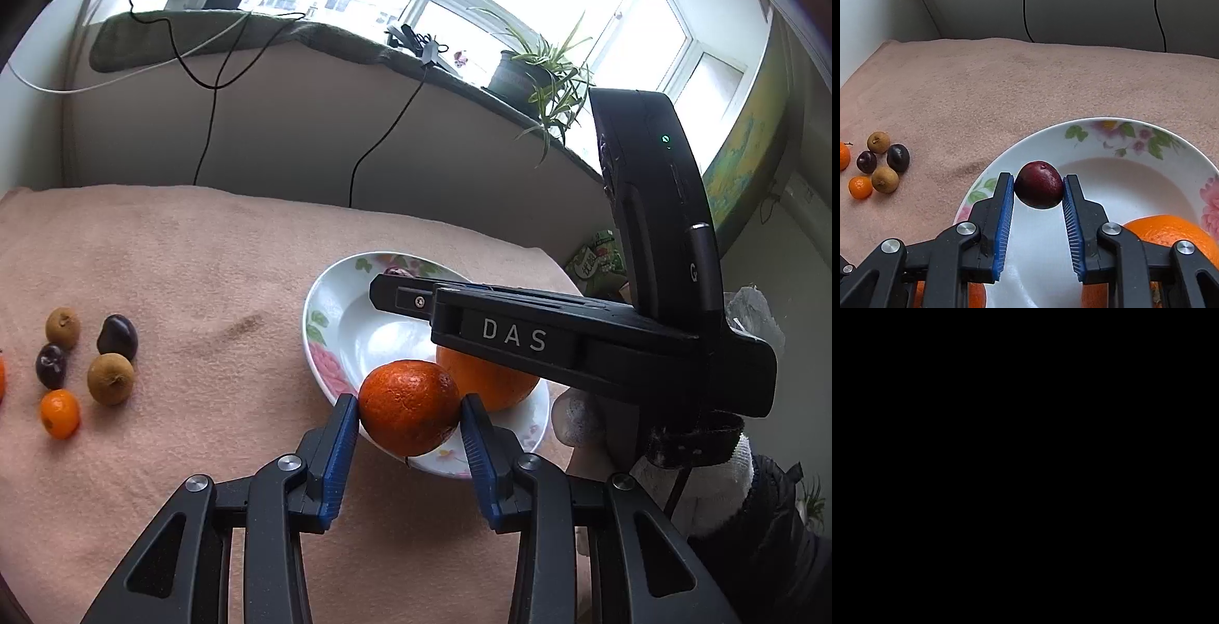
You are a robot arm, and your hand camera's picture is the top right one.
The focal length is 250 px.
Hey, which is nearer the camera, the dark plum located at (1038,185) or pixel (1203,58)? The dark plum located at (1038,185) sits closer.
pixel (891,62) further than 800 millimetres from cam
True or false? false
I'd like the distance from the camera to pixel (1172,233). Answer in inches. The depth is 3.7 inches.
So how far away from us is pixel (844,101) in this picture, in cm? Roughly 33.9 centimetres from the viewpoint.
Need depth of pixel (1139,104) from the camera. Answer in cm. It's about 20.1 centimetres away.
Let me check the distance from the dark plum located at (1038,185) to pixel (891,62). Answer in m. I get 0.378 metres.
